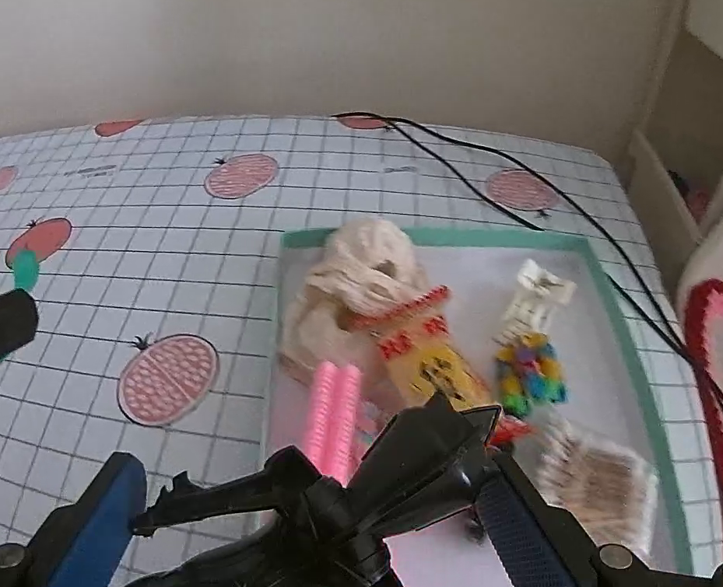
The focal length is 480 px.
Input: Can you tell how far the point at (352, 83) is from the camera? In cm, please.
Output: 54 cm
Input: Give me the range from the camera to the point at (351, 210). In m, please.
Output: 0.39 m
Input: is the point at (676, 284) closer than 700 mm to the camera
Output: yep
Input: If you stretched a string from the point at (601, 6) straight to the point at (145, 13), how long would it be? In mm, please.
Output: 529 mm
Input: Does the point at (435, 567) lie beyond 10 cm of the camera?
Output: yep
